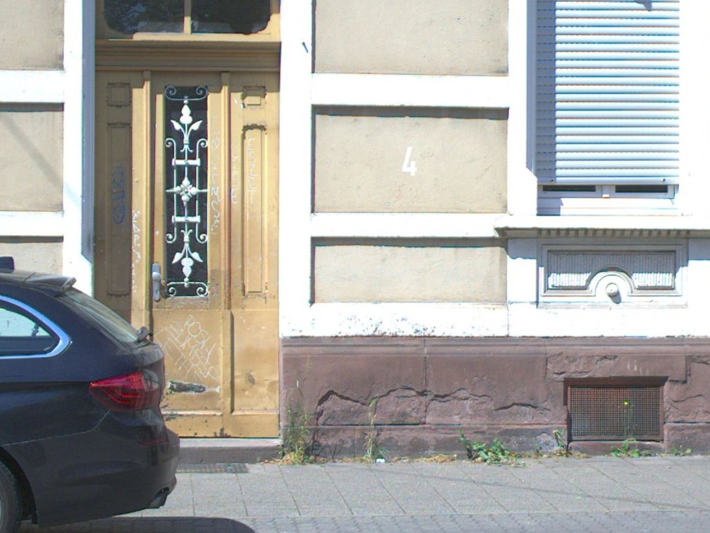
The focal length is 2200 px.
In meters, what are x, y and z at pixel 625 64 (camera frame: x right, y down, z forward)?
(1.95, -1.45, 15.82)

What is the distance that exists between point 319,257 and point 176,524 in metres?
3.32

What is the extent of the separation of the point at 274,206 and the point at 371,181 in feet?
2.41

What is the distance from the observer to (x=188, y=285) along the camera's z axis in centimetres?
1567

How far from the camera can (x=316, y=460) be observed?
15.2 metres

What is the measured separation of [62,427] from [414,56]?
5735 mm

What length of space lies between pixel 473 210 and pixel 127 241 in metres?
2.44

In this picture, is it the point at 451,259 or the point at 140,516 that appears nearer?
the point at 140,516

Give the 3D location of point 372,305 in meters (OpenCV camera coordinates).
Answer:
(0.12, 0.27, 15.46)

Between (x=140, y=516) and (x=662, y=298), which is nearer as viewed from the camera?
(x=140, y=516)

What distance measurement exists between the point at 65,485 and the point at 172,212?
5305mm

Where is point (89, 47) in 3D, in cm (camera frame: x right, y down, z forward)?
(-183, -150, 1531)

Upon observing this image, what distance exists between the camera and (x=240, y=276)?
1567 centimetres

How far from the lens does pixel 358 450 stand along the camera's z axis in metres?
15.3

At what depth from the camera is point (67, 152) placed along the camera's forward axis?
50.1ft

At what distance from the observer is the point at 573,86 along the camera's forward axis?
15.8 meters

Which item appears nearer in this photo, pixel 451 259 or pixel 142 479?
pixel 142 479

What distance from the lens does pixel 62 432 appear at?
34.3ft

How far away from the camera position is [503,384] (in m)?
15.4

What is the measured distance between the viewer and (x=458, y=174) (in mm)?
15518

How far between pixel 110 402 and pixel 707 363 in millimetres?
6081
